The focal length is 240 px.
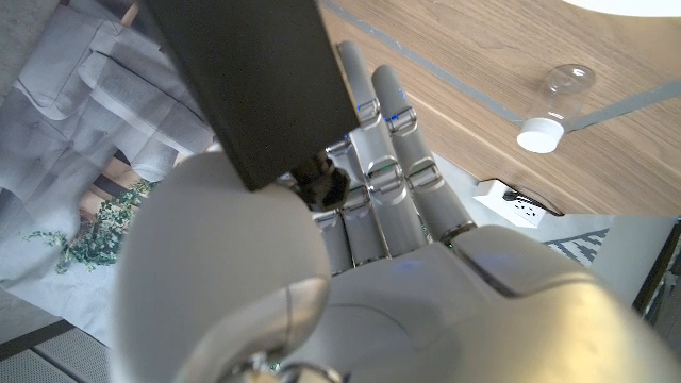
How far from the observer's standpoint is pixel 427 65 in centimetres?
38.3

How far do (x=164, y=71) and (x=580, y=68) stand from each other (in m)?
0.921

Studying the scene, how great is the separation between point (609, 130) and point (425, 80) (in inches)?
9.84

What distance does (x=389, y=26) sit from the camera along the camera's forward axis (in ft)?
1.163

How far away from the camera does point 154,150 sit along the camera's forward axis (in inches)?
24.71

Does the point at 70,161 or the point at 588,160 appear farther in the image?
the point at 70,161

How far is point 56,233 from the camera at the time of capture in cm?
63.9

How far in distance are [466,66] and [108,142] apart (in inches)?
35.50

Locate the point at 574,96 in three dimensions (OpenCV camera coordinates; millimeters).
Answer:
(283, -112, 281)

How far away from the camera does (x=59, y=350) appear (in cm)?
129.0

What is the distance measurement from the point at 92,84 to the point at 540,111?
1.080 meters

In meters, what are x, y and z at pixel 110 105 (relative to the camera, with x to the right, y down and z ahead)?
(-0.666, -0.252, 0.699)

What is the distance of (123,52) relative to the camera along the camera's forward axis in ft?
2.346

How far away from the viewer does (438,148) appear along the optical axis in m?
0.621

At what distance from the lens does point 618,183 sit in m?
0.377

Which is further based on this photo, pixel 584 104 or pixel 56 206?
pixel 56 206

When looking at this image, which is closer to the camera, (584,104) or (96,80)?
(584,104)

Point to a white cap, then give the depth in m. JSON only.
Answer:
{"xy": [541, 135], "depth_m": 0.263}
